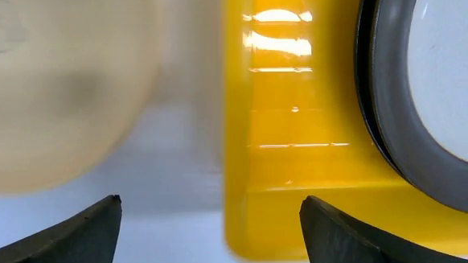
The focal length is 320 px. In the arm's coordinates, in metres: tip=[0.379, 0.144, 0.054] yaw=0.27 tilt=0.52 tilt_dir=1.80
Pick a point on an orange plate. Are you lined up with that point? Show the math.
Orange plate: at (43, 65)
Spot straight below the gripper: (209, 155)
Offset right in the picture ≈ -0.096 m
Offset up in the picture ≈ 0.060 m
Picture right, in the arm's axes = (cos(yaw), sin(yaw)) = (cos(0.27), sin(0.27)) = (0.964, 0.267)
Picture up, in the arm's axes = (-sin(yaw), cos(yaw)) = (-0.267, 0.964)
Move = offset right · picture right + offset up · picture up = -0.096 · (0.964, 0.267) + 0.060 · (-0.267, 0.964) = (-0.109, 0.032) m
New position = tip + move = (0.379, 0.144) + (-0.109, 0.032) = (0.270, 0.176) m
Distance to move = √((-0.109)² + 0.032²) = 0.114 m
Lined up (within 0.02 m)? 0.114 ≥ 0.02, so no
